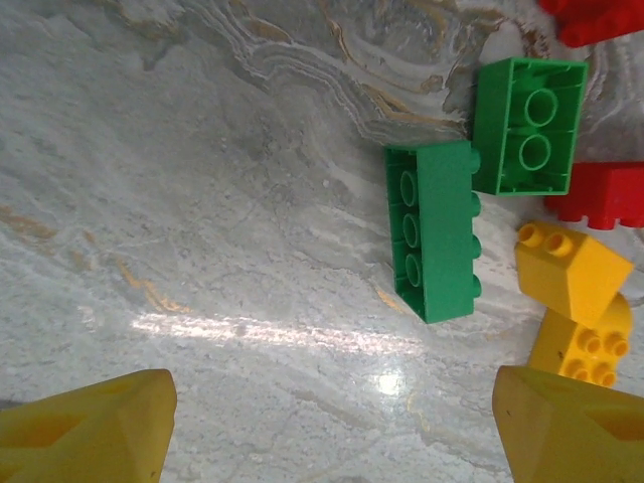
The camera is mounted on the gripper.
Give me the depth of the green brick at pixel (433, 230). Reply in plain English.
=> Roughly 5.3in from the viewpoint.
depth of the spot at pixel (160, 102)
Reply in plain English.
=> About 5.3in from the camera.
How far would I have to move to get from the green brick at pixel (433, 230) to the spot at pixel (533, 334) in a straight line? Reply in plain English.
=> About 4.1in apart.
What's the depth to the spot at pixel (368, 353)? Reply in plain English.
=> 7.0in from the camera.
